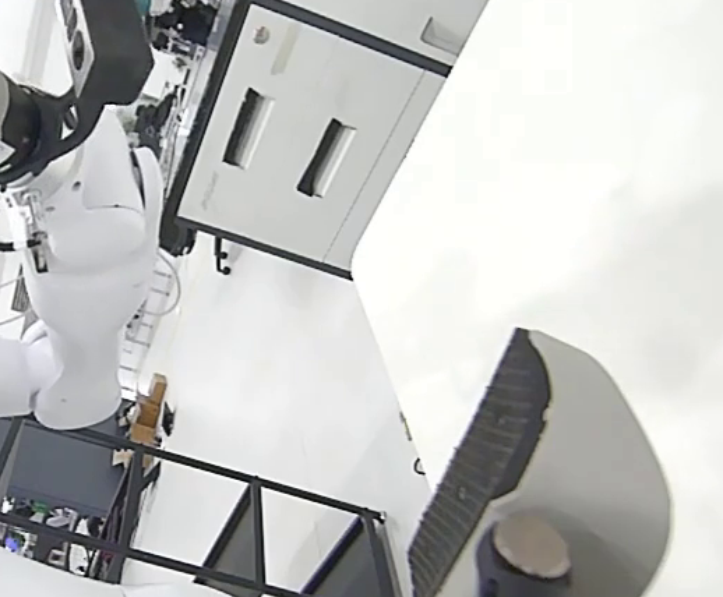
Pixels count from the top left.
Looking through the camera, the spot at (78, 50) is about 306 millimetres away.
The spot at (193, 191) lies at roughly 1113 millimetres from the camera.
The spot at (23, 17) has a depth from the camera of 5934 millimetres.
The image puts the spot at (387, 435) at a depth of 2204 millimetres.
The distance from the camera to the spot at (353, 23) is 966 millimetres.
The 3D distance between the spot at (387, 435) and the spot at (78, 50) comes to 1988 millimetres.
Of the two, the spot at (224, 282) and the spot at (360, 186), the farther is the spot at (224, 282).
